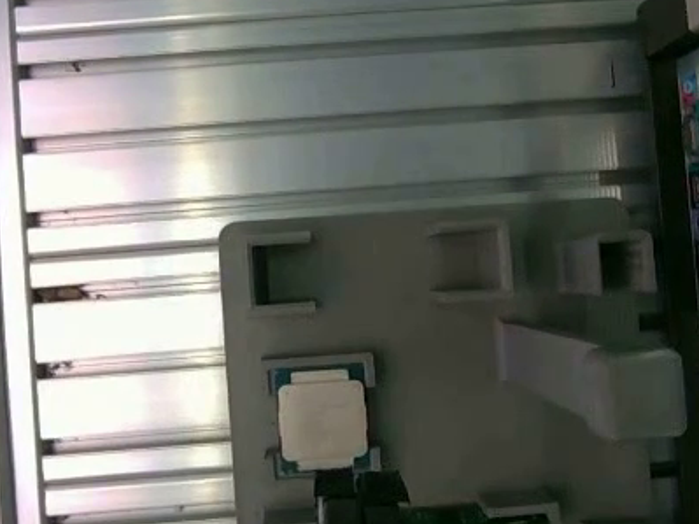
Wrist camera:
[request] Estimate, in the real 3D scene, the distance from the cpu near (321, 419) to pixel (209, 123). Give it in centimetres.
[reply] 16.4 centimeters.
[request] Estimate, in the real 3D scene, the distance from pixel (79, 402) to pixel (345, 42). Give it in centimetres.
[reply] 23.6 centimeters.
[request] Estimate, in the real 3D scene, the distance from pixel (437, 42) to pixel (296, 335). Give it in centimetres.
[reply] 17.3 centimeters.
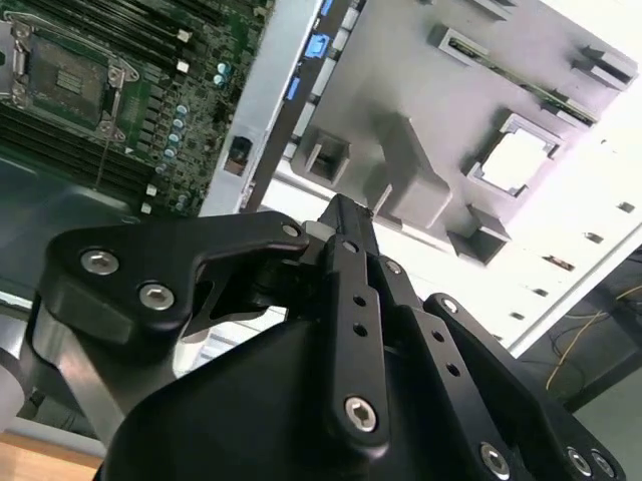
[request] Estimate, in the real 3D scene, the distance from the tray near (421, 90) to the black-framed motherboard socket near (63, 75). Give it in centimetres.
[reply] 29.0 centimeters.
[request] Estimate, in the real 3D scene, the distance from the cpu near (517, 161) to pixel (556, 434). Give it in centimetres.
[reply] 30.2 centimeters.
[request] Estimate, in the real 3D scene, the distance from pixel (557, 50) to pixel (440, 337). Give it in centimetres.
[reply] 31.3 centimeters.
